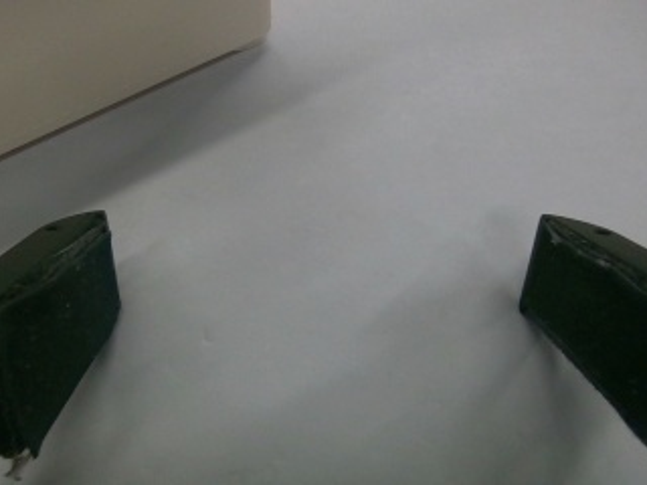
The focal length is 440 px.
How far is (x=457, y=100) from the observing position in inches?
5.05

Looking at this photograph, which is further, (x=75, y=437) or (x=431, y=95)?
(x=431, y=95)

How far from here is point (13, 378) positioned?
57mm

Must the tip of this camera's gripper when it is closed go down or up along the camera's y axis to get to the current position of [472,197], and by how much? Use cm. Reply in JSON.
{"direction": "up", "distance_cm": 1.9}

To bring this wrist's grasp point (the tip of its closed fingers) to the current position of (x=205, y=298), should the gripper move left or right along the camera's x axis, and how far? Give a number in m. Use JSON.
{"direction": "left", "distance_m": 0.028}

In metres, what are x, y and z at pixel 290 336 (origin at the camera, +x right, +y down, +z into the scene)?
(-0.007, 0.021, 0.096)

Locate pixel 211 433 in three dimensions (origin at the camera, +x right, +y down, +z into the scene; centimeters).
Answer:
(-2.3, 3.8, 8.6)

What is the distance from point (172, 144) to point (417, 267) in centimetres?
7.0

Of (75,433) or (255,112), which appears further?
(255,112)

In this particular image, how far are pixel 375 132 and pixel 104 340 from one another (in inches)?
3.32

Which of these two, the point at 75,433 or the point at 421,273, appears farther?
the point at 421,273

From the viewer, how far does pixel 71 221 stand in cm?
8.0

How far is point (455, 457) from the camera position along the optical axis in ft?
0.294

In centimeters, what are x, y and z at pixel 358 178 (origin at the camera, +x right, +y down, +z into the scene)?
(0.9, -1.6, 11.4)

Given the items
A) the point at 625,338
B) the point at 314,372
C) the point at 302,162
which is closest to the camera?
the point at 625,338

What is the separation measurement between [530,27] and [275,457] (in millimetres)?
146

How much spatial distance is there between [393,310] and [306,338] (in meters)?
0.021

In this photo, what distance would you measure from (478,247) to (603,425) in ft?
0.142

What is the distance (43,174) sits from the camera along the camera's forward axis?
0.106 meters

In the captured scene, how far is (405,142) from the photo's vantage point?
0.395 ft

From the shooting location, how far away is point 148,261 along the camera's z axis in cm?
10.0

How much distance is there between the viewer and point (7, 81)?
0.093m

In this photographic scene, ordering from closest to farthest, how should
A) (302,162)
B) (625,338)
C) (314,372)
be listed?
1. (625,338)
2. (314,372)
3. (302,162)

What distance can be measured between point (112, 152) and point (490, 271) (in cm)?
9.9

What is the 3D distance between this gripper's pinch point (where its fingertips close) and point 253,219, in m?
0.024

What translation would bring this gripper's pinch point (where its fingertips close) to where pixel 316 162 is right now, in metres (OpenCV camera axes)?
(-0.003, -0.028, 0.001)

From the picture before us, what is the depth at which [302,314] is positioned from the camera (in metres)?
0.098
